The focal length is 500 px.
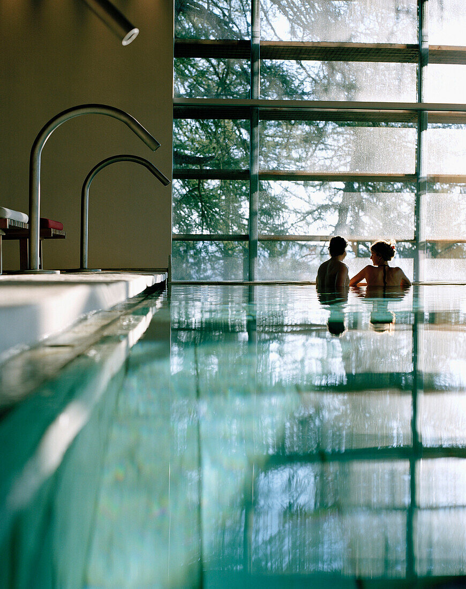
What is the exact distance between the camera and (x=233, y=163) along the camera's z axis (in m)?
6.77

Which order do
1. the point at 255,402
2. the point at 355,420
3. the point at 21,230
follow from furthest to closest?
the point at 21,230
the point at 255,402
the point at 355,420

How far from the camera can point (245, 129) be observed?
268 inches

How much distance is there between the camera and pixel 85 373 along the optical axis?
60 centimetres

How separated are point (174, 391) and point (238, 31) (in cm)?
725

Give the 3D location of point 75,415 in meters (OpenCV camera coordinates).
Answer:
(-0.13, 0.10, 0.41)

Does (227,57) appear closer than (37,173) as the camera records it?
No

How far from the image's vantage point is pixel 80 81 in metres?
6.41

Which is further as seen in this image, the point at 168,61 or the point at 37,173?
the point at 168,61

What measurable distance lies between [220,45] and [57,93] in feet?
7.44

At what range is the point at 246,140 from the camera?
6.80m

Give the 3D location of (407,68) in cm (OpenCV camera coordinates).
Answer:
(246, -318, 699)

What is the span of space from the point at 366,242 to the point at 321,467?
23.0 ft

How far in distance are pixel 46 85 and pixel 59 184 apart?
1273mm

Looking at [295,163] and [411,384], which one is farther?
[295,163]

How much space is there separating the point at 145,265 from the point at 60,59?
285cm

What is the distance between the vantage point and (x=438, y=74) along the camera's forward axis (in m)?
7.00

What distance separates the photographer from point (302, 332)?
42.6 inches

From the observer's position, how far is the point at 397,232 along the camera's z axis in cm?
699

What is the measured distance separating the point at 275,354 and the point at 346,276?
11.3ft

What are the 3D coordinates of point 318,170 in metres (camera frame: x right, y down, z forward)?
(1.20, -1.73, 6.92)

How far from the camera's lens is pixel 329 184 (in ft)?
22.8

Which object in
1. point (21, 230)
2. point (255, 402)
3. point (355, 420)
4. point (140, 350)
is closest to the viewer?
point (355, 420)
